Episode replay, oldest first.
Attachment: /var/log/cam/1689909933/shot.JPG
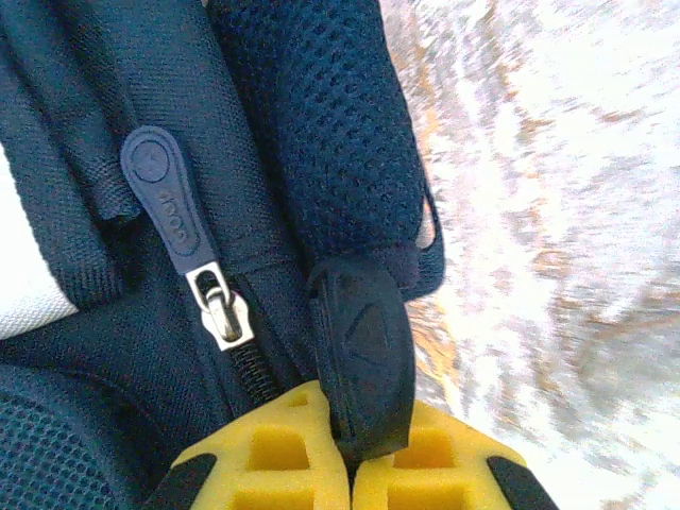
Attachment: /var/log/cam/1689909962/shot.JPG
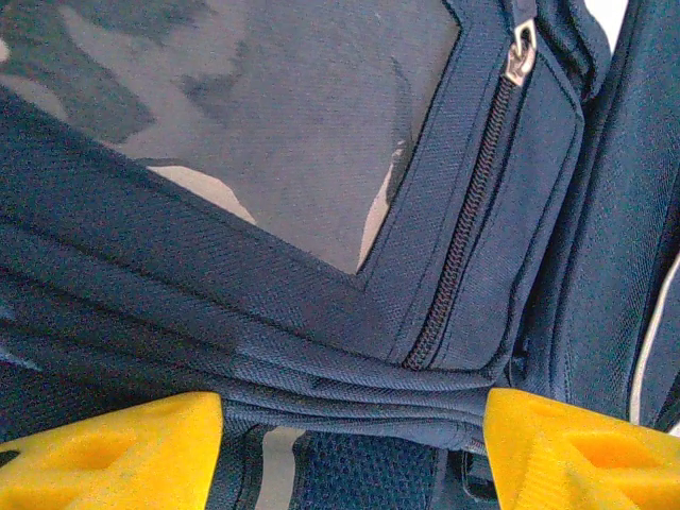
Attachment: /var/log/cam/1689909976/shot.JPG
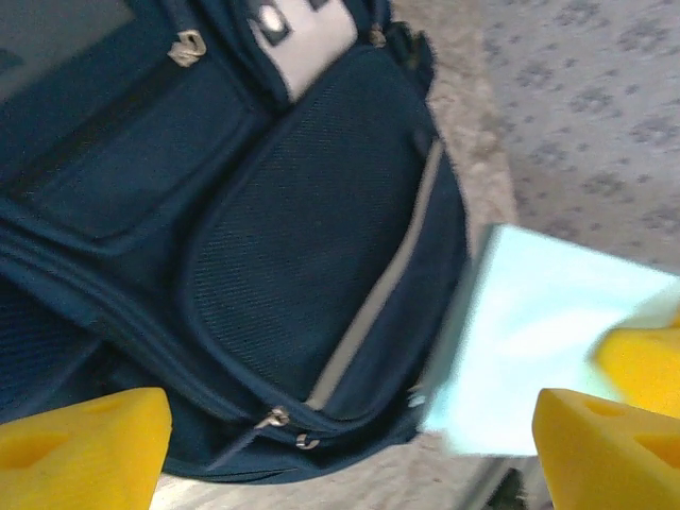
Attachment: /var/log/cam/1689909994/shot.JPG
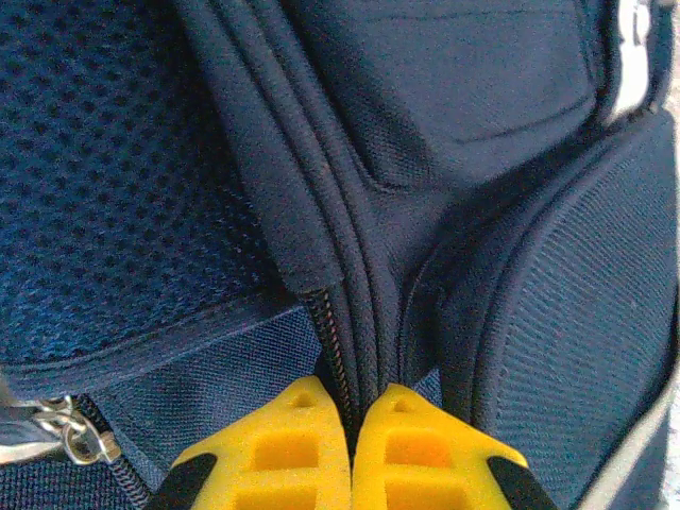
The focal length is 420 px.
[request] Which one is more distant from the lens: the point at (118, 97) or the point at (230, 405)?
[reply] point at (230, 405)
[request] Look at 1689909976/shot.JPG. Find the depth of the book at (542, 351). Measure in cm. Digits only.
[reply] 13.8
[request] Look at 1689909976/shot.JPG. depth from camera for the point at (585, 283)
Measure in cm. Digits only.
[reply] 13.6
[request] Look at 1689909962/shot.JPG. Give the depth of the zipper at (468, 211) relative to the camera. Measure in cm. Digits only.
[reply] 12.5
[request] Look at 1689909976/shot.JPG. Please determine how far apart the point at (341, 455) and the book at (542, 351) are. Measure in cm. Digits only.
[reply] 16.0
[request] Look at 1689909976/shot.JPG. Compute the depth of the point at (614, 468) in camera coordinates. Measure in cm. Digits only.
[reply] 6.6
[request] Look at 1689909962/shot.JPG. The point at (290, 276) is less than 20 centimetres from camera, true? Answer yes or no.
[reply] Yes
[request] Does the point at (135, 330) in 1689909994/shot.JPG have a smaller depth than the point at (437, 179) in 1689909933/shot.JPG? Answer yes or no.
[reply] Yes
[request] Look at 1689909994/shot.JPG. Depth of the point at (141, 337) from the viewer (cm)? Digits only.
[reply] 8.8
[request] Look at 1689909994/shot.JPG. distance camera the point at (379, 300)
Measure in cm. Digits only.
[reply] 8.4
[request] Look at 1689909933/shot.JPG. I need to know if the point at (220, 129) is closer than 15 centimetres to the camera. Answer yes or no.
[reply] Yes
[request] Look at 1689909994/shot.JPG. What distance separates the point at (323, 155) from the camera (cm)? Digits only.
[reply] 7.7
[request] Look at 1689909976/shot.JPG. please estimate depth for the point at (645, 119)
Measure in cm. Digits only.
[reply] 53.1
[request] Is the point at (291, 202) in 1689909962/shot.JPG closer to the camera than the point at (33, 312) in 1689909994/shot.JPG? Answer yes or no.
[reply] No
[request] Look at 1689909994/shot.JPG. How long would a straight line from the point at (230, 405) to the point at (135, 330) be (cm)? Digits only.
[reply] 5.1
